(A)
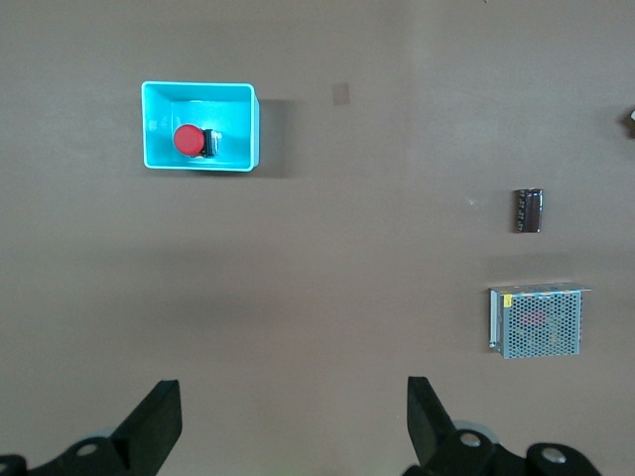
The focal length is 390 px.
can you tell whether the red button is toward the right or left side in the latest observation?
left
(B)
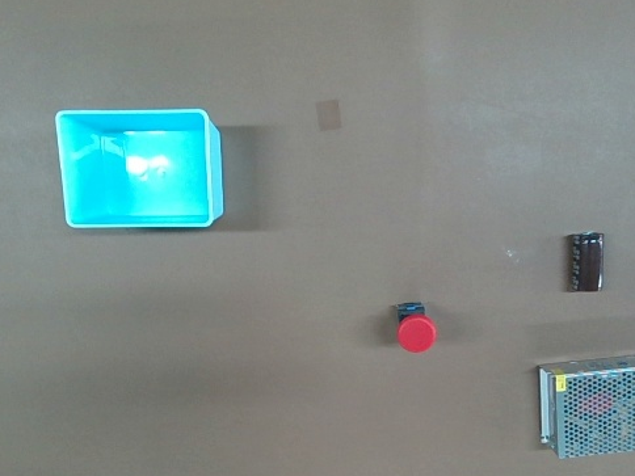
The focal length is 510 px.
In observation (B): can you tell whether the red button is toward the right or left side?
right
